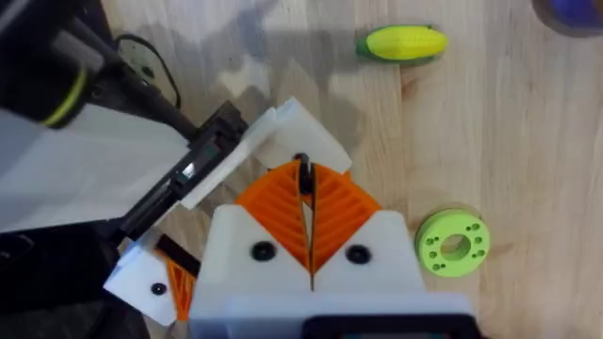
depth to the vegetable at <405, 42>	335 millimetres
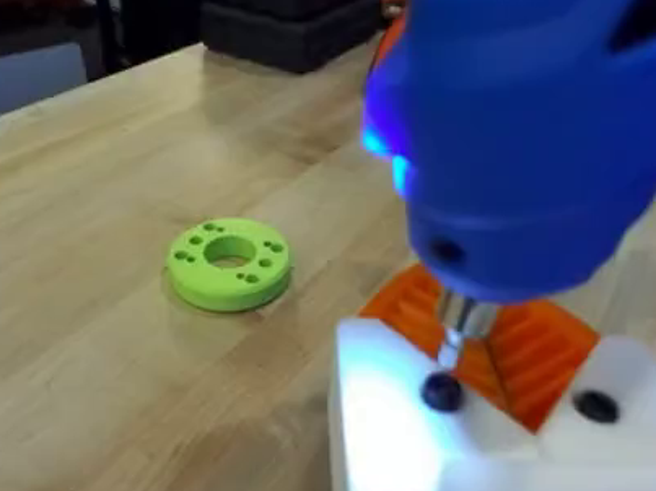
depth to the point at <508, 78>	94 millimetres
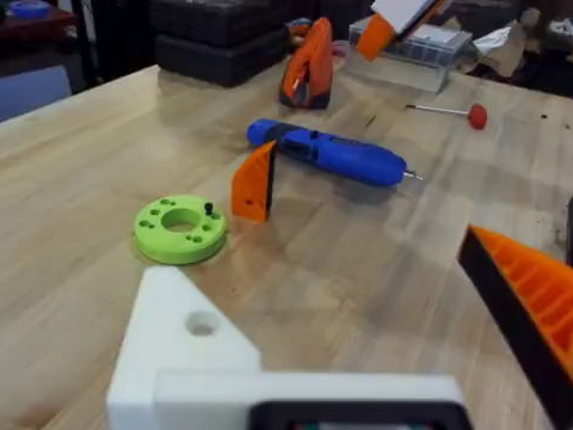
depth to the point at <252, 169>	427 millimetres
